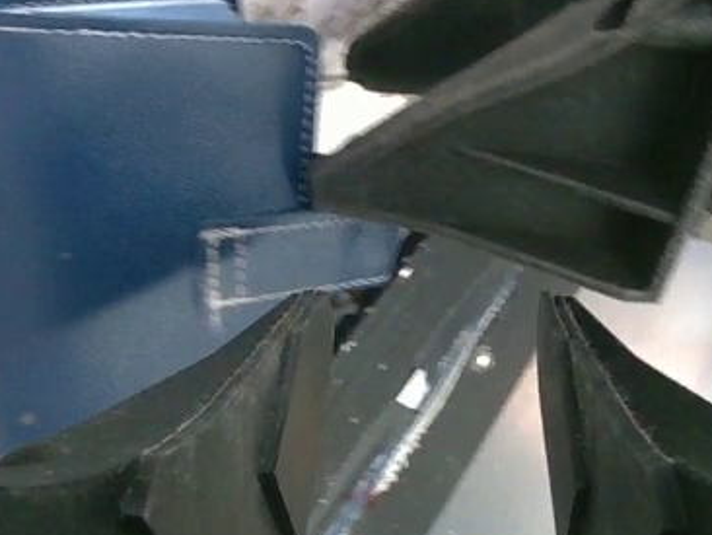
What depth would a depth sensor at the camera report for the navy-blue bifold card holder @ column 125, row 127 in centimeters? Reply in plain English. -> Estimated at 15.7 centimetres.
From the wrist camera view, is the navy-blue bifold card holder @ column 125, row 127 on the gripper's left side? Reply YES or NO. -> YES
